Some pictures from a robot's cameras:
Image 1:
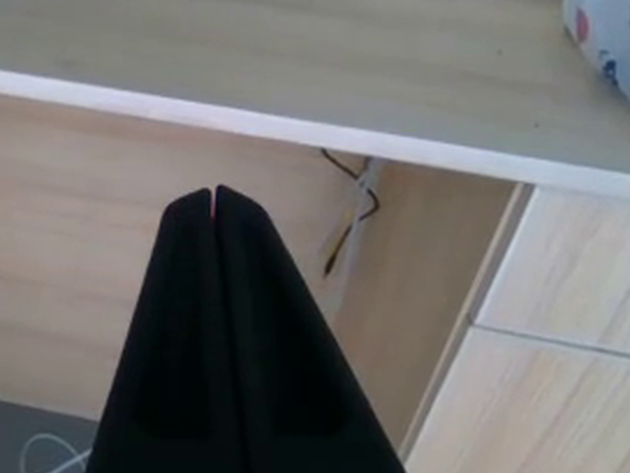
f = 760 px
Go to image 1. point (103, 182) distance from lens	44.5in
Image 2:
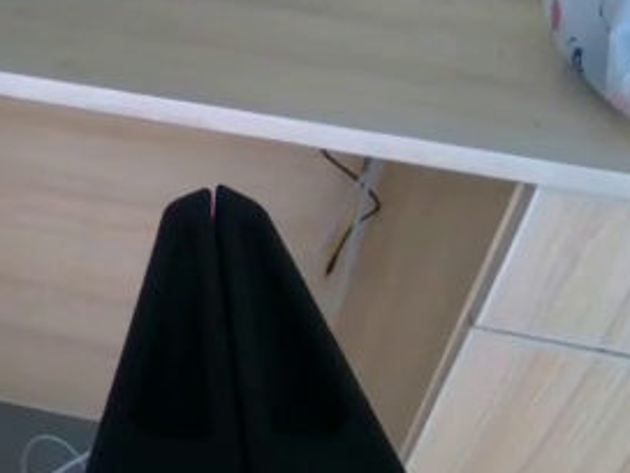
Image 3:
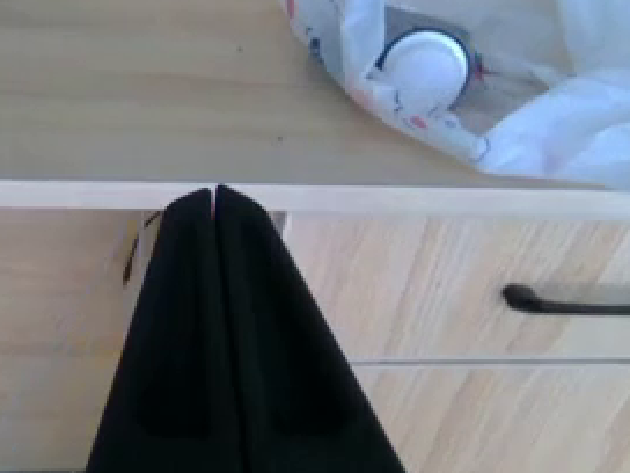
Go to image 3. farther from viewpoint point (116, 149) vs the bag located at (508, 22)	The bag located at (508, 22)
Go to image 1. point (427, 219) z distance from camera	31.6in
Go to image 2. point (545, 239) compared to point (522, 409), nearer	Point (545, 239)
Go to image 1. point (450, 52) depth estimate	26.2in
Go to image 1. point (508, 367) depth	26.5in
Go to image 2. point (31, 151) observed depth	43.1in
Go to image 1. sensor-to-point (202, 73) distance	20.4in
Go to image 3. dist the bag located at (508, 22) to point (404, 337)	11.5in
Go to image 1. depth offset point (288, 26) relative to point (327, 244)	-21.9in
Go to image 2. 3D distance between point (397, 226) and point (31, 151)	22.2in
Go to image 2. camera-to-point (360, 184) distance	43.9in
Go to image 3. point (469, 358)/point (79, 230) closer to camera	Point (469, 358)
